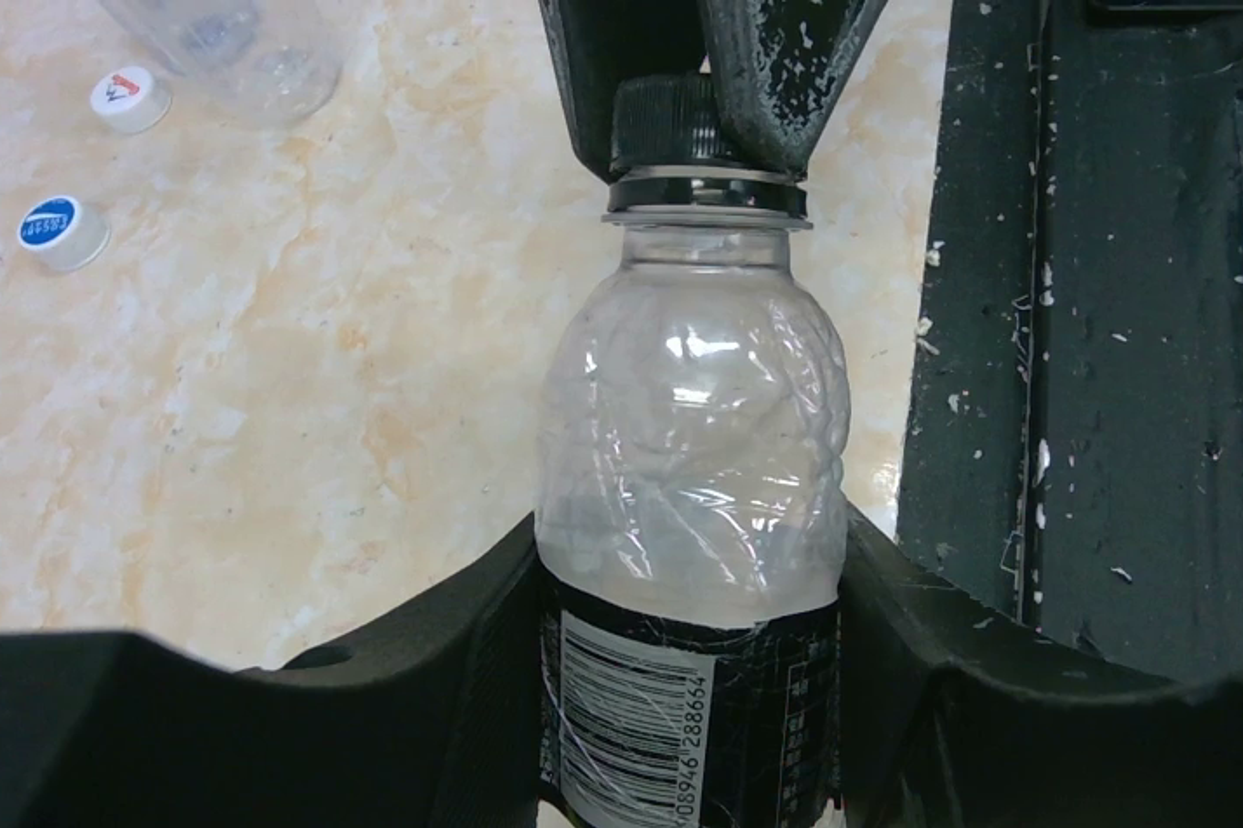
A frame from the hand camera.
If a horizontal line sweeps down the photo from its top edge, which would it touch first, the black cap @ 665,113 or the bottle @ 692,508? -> the black cap
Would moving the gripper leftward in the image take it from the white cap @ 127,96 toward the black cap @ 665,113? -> no
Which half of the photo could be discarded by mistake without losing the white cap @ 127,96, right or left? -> right
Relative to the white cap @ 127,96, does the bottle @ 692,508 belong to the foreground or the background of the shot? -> the foreground
